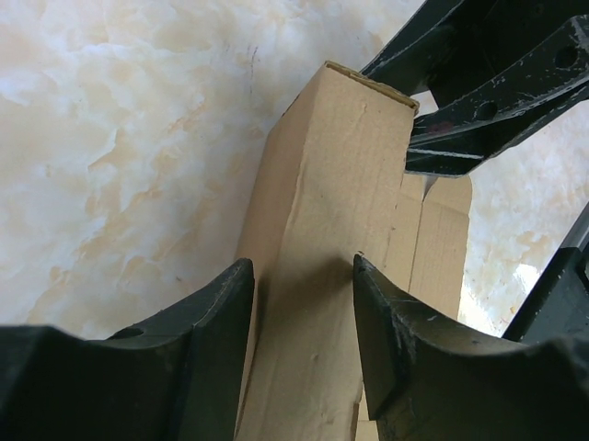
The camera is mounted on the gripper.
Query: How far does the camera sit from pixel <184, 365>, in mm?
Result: About 66 mm.
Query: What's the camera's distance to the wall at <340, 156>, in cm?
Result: About 15.4 cm.
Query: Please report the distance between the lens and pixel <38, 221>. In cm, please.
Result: About 17.8 cm.
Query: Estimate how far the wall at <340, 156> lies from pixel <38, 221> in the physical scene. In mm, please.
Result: About 153 mm.
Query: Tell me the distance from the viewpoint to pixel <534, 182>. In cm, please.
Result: About 37.0 cm.
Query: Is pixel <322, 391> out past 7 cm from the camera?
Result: Yep.
